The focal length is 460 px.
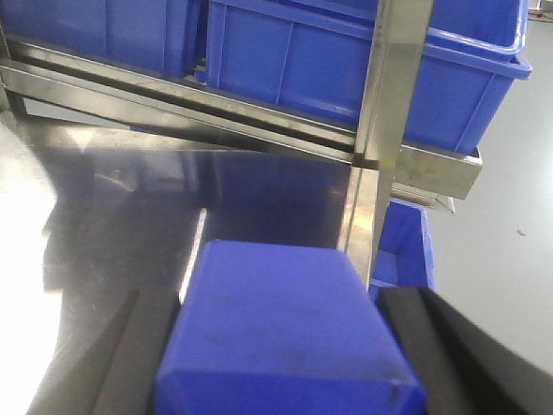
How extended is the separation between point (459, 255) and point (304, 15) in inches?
44.47

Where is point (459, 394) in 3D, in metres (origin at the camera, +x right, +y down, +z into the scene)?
(0.031, 0.032, 0.081)

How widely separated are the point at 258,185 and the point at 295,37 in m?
0.223

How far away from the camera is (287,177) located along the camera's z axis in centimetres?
63.8

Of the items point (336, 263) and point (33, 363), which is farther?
point (33, 363)

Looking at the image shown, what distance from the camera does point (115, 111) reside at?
2.368ft

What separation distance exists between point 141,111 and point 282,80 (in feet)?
0.720

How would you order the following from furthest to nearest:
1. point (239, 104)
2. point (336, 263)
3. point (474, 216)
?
point (474, 216) > point (239, 104) > point (336, 263)

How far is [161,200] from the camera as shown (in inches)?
22.80

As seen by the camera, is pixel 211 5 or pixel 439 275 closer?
pixel 211 5

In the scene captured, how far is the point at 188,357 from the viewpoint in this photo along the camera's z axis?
7.6cm

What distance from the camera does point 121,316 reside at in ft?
0.328

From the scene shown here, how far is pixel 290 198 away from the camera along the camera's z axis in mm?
598

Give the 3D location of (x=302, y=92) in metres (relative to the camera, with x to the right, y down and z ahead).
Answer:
(0.039, -0.175, 0.705)

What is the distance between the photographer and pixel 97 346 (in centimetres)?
9.2

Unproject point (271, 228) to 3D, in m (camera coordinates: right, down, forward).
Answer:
(-0.006, 0.024, 0.548)

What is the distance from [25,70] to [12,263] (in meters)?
0.371

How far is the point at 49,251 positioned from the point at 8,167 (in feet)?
0.628

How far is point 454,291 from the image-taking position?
1.401 meters

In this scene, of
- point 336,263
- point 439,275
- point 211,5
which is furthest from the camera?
point 439,275

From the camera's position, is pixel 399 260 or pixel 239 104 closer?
pixel 239 104

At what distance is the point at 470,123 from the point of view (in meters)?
0.675

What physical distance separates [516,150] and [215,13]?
1820mm
